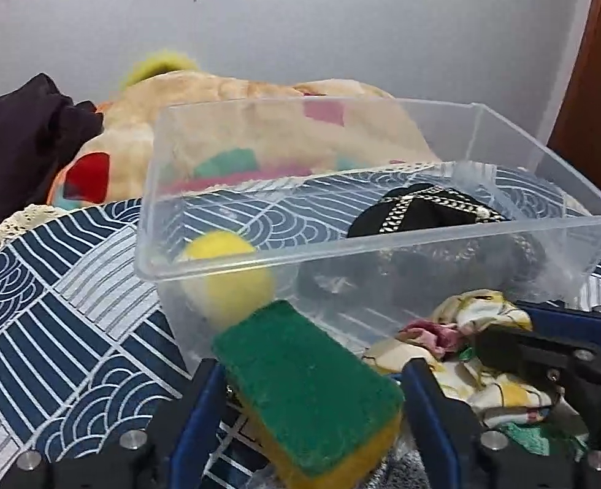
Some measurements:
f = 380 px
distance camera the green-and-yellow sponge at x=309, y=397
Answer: 3.9 inches from the camera.
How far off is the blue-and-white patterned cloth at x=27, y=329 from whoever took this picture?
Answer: It's roughly 6.8 inches from the lens.
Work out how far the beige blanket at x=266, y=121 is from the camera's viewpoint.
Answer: Roughly 10.0 inches from the viewpoint.
